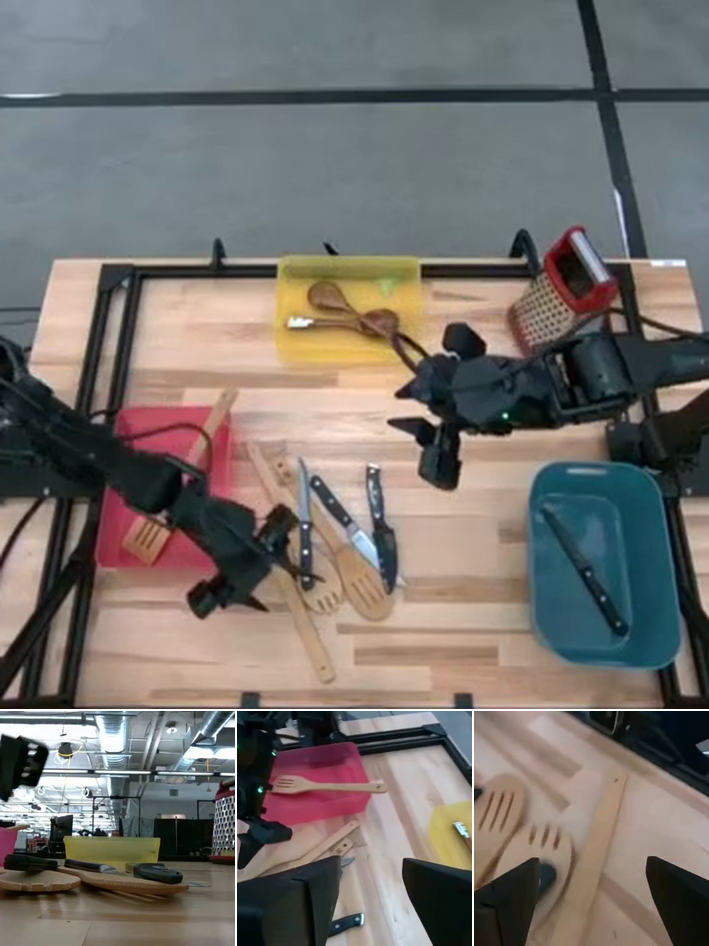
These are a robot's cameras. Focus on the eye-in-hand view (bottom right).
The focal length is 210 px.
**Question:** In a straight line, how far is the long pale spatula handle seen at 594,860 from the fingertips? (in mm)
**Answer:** about 83 mm

